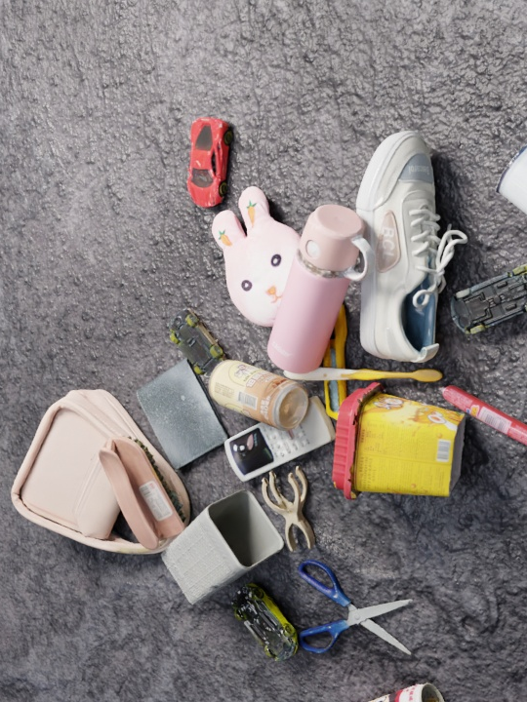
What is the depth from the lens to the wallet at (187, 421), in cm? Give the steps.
Edges: (160, 374), (202, 456)
Actual span across the view ≈ 11.8 cm
Apparent span = √((202 - 160)² + (456 - 374)²) = 92 px
Focal length ≈ 900 px
Depth = focal length · actual span / apparent span = 900 · 11.8 / 92 = 115.4 cm
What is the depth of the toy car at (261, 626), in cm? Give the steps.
Edges: (240, 589), (293, 655)
Actual span across the view ≈ 10.6 cm
Apparent span = √((293 - 240)² + (655 - 589)²) = 85 px
Depth = focal length · actual span / apparent span = 900 · 10.6 / 85 = 112.2 cm
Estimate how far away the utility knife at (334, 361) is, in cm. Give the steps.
Edges: (337, 319), (337, 419)
Actual span across the view ≈ 11.7 cm
Apparent span = 419 - 319 = 100 px
Depth = focal length · actual span / apparent span = 900 · 11.7 / 100 = 105.3 cm
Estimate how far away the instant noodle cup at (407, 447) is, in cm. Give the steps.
Edges: (335, 440), (463, 440)
Actual span across the view ≈ 13.8 cm
Apparent span = 463 - 335 = 128 px
Depth = focal length · actual span / apparent span = 900 · 13.8 / 128 = 97.0 cm
